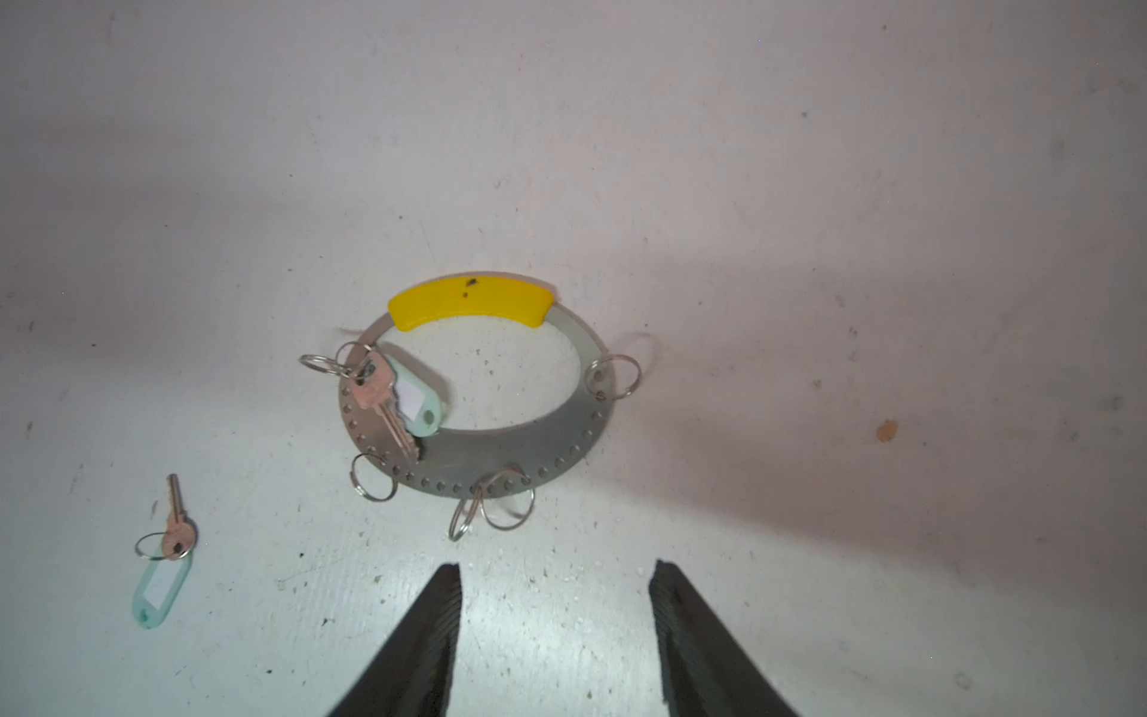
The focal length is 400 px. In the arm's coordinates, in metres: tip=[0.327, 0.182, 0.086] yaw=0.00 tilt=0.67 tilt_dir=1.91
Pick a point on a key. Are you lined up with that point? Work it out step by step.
Key: pixel (376, 397)
Spot straight below the gripper: (592, 516)
Offset right in the image ≈ -0.103 m
Offset up in the image ≈ 0.047 m
Image right, in the arm's axes = (cos(yaw), sin(yaw)) = (cos(0.00), sin(0.00)) = (1.000, 0.000)
Image up, in the arm's axes = (-sin(yaw), cos(yaw)) = (0.000, 1.000)
Move = offset right × image right + offset up × image up = -0.103 × (1.000, 0.000) + 0.047 × (0.000, 1.000) = (-0.103, 0.047) m
Target = tip + move = (0.327, 0.182) + (-0.103, 0.047) = (0.224, 0.229) m
Length of the move = √((-0.103)² + 0.047²) = 0.113 m
Lined up (within 0.02 m)? 0.113 ≥ 0.02, so no
